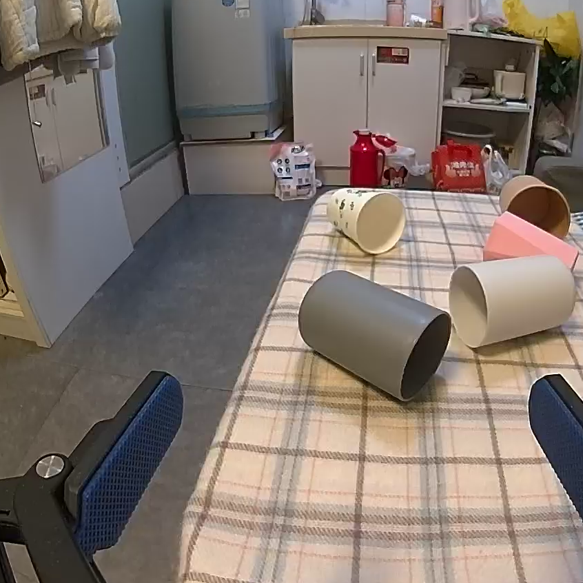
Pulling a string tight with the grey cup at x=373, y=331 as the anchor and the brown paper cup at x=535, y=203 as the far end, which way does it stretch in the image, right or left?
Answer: right
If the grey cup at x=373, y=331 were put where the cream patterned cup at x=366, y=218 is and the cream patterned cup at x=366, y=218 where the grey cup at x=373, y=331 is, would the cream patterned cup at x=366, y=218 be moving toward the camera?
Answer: yes
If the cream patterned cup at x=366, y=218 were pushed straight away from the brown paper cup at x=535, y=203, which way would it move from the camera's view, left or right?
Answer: left
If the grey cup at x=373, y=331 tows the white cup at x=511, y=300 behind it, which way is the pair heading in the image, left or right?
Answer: left
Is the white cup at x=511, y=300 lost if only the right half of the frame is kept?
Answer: no
